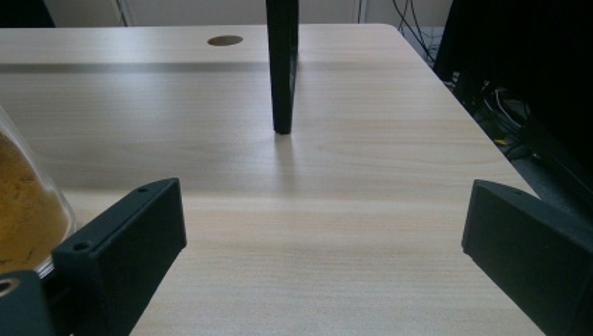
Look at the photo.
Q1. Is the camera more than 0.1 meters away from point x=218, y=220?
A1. Yep

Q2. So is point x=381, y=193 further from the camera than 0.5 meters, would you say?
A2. Nope

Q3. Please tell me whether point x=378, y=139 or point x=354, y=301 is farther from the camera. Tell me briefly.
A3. Point x=378, y=139, by depth.

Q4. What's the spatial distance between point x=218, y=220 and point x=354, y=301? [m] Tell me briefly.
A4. I get 0.10 meters.

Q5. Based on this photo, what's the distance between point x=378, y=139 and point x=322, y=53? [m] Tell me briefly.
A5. Roughly 0.23 meters.

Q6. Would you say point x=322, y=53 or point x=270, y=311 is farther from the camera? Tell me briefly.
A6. I'd go with point x=322, y=53.

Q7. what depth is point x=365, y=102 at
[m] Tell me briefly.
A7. 0.33 meters, roughly.

